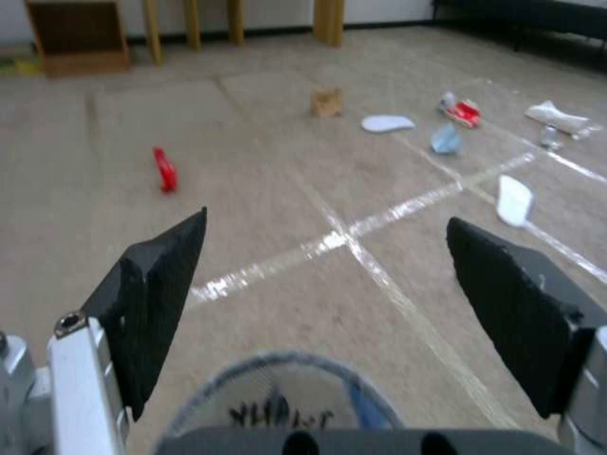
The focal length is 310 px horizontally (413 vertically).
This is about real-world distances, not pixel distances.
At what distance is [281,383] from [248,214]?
654 millimetres

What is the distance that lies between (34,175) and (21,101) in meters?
0.645

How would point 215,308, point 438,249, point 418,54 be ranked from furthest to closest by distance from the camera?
point 418,54 → point 438,249 → point 215,308

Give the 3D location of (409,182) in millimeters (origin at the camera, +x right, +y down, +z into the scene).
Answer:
(374, -120, 1106)

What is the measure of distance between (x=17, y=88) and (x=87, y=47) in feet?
1.243

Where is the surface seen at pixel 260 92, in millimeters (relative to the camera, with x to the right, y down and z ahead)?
(-238, -543, 1654)

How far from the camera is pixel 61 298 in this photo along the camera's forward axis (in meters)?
0.688

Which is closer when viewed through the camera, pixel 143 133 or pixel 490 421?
pixel 490 421

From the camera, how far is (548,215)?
1.018 metres

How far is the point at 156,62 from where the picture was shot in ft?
6.214

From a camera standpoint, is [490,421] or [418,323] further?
[418,323]

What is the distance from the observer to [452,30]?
3293mm

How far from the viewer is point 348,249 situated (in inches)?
33.52

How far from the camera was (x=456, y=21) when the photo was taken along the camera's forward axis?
12.108 ft

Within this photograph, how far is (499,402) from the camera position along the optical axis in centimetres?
58.2

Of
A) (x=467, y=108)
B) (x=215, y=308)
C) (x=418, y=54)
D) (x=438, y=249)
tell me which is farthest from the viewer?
(x=418, y=54)

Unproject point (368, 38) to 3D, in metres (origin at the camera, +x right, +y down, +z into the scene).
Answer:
(0.571, -1.259, 2.743)

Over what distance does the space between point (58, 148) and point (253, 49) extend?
1.469m

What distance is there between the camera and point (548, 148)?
1.380 meters

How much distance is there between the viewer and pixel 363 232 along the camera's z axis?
90.2 cm

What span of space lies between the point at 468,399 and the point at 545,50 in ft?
10.787

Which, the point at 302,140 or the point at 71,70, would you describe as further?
the point at 71,70

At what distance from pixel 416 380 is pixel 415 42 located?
2.745 meters
